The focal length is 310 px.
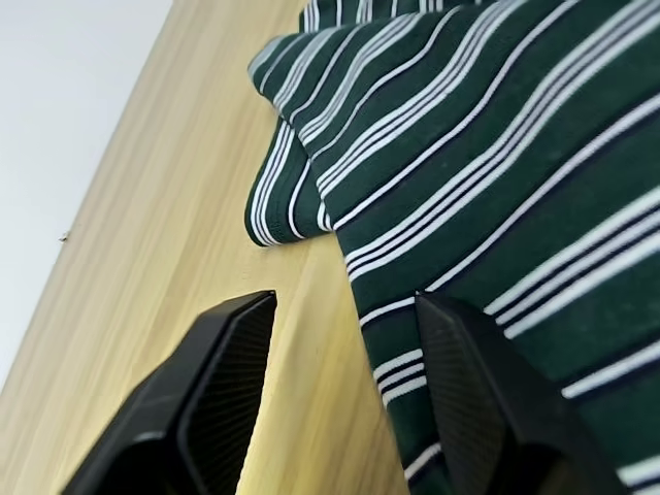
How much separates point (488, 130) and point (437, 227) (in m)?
0.034

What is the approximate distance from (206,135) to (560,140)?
9.96 inches

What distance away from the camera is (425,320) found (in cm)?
8.8

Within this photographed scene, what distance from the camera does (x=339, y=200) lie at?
0.126 metres

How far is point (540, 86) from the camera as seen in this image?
90 millimetres

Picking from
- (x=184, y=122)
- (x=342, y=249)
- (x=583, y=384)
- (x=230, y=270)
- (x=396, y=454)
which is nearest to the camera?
(x=583, y=384)

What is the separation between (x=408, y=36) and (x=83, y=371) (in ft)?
1.063

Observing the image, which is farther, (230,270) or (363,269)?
(230,270)

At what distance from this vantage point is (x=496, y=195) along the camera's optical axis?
3.61 inches

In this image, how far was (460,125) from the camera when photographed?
0.104 m

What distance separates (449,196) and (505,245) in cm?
2.4

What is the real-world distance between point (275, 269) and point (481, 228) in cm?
9.2

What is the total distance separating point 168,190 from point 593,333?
0.299m

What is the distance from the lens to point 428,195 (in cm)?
10.4

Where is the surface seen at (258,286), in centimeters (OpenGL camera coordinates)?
(-3.8, -0.9, -15.3)

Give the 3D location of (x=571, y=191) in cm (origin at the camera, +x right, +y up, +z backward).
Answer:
(5.9, 1.9, -7.8)

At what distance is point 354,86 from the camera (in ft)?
0.453

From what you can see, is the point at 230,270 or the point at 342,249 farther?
the point at 230,270

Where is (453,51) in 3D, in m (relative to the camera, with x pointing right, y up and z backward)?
(0.042, 0.077, -0.111)

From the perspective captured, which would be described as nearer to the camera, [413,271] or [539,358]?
[539,358]

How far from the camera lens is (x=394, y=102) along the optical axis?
12.2 cm

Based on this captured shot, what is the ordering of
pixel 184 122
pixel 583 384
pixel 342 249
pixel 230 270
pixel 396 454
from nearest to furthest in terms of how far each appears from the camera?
pixel 583 384
pixel 396 454
pixel 342 249
pixel 230 270
pixel 184 122

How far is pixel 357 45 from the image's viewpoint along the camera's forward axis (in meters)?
0.141
